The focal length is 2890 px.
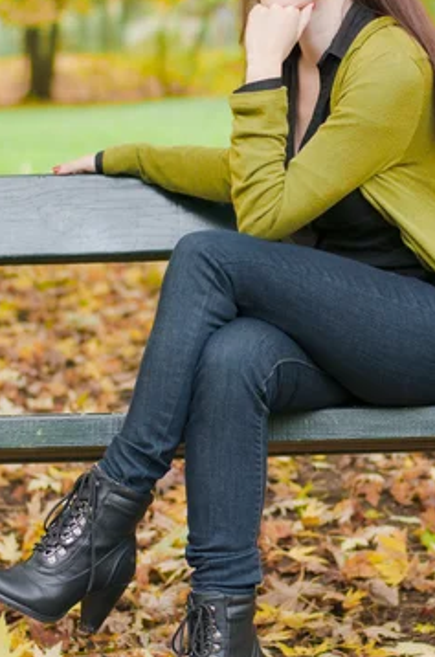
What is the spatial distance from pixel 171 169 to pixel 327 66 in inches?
25.5

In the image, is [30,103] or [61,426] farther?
[30,103]

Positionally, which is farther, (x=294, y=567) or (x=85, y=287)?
(x=85, y=287)

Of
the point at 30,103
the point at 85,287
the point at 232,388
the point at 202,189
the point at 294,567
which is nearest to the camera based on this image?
the point at 232,388

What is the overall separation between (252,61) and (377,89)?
0.83ft

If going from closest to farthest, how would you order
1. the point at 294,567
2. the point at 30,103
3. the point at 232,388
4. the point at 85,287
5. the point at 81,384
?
the point at 232,388
the point at 294,567
the point at 81,384
the point at 85,287
the point at 30,103

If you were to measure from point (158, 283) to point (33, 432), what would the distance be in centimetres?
822

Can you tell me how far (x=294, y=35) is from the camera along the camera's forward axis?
585 cm

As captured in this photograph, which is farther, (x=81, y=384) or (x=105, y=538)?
(x=81, y=384)

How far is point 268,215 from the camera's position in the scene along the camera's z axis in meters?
5.56

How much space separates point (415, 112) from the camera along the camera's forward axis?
5766 millimetres

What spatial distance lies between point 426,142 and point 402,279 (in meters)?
0.32

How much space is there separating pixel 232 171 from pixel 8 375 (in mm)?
5094

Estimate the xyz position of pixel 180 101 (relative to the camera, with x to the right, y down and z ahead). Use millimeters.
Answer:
(-540, -3331, 42419)

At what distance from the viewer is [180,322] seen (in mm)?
5286

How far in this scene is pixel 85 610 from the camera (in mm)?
5501

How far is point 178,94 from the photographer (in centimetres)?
5610

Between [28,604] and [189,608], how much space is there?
0.96 feet

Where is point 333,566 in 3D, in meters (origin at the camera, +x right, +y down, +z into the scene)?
(0.31, 0.64, 7.77)

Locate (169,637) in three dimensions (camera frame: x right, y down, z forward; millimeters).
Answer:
(-113, 733, 6856)

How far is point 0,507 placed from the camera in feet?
28.1

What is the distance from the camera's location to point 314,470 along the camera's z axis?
9.18 metres

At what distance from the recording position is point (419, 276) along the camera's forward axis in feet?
19.5
